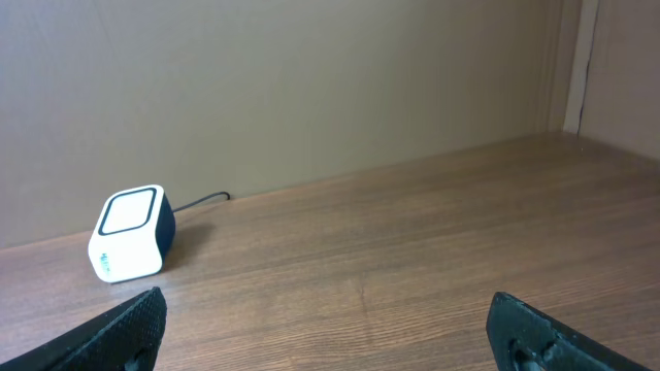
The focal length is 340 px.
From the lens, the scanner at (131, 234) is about 44 centimeters away.
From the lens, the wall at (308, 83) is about 56 centimeters away.
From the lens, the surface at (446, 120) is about 62 centimeters away.
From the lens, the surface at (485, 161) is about 58 centimeters away.
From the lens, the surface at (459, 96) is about 60 centimeters away.
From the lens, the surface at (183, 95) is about 54 centimeters away.
